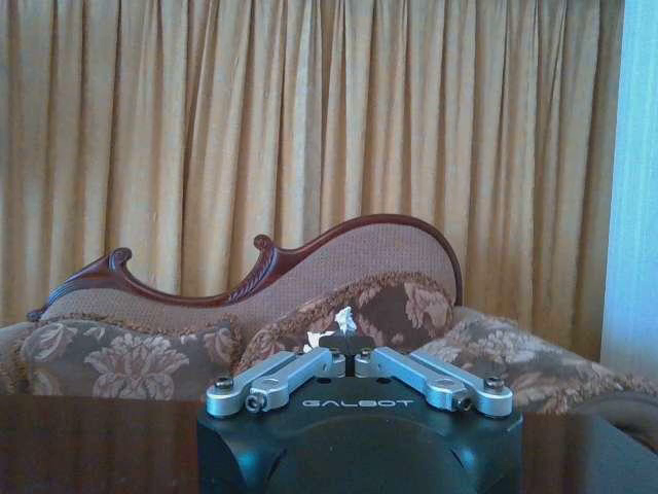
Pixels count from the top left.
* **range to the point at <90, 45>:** 2.06 m
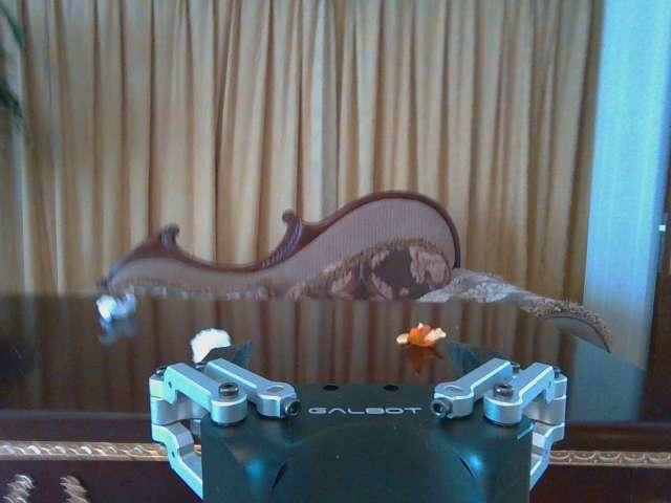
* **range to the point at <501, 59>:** 2.45 m
